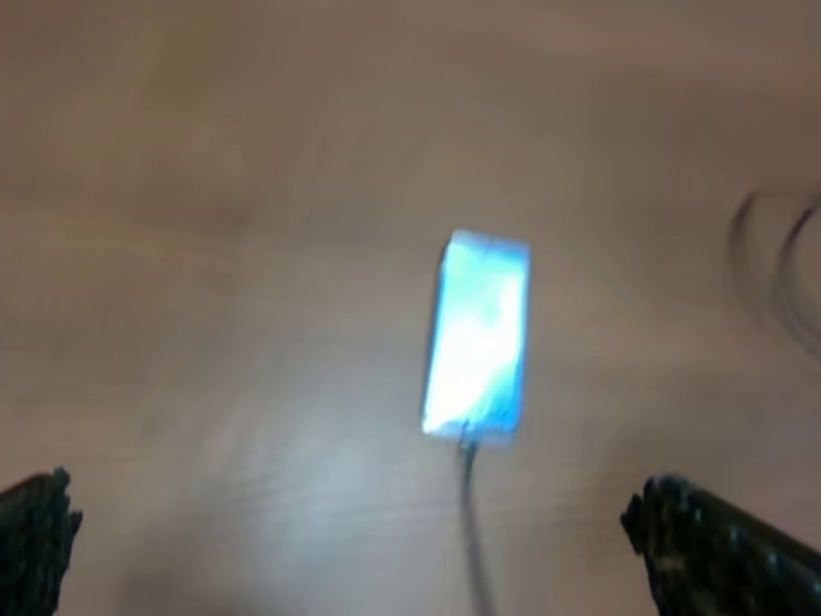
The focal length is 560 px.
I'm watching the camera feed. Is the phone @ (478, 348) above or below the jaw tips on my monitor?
above
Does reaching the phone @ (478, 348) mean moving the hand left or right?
right
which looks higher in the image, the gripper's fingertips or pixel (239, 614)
the gripper's fingertips
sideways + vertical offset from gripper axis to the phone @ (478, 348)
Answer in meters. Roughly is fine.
right 0.12 m, down 0.16 m
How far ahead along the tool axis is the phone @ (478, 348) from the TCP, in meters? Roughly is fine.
0.33 m
